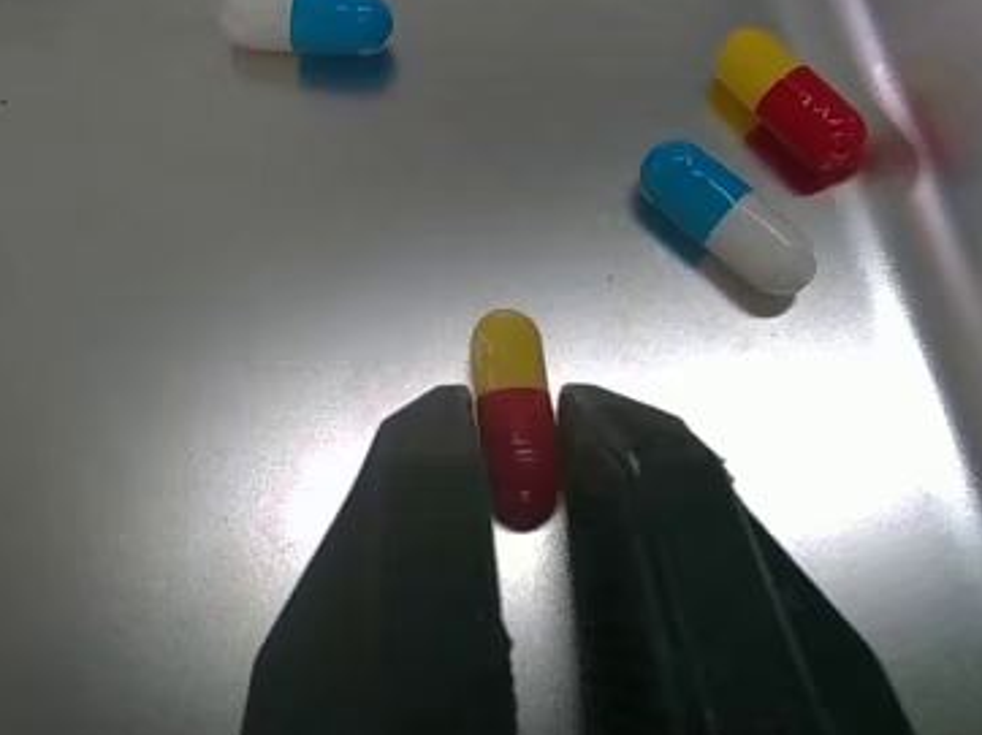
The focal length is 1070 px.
If the red-and-yellow capsule at (x=817, y=126) were shoved sideways into the blue-white capsule at (x=269, y=17), which side of the red-and-yellow capsule at (x=817, y=126) would take the hit, right or left, as the camera sees it?
Answer: left
Pushing the red-and-yellow capsule at (x=817, y=126) from its right side in the image, would it travel toward the edge or the middle of the photo?
Answer: the middle
